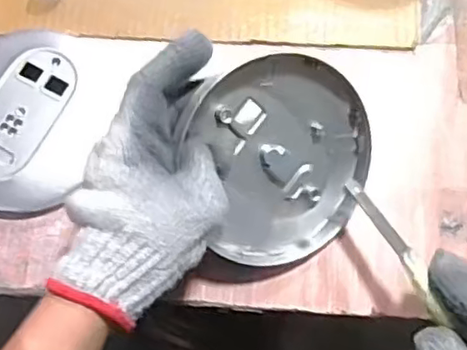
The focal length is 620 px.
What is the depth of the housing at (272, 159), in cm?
40.6
